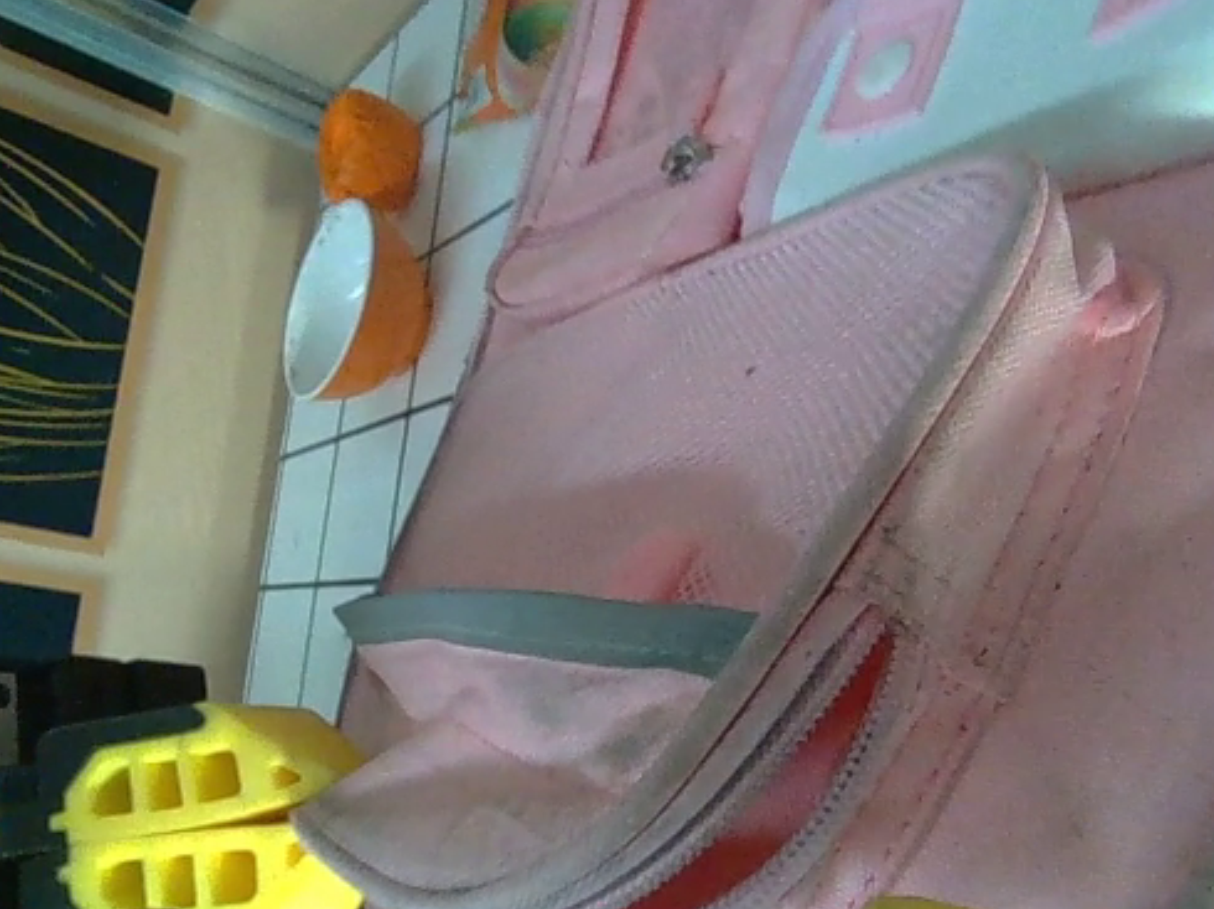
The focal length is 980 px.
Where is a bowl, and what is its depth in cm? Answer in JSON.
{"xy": [358, 325], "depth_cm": 51.8}
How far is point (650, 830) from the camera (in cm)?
11.4
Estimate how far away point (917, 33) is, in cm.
20.6
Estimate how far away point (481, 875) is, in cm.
13.6
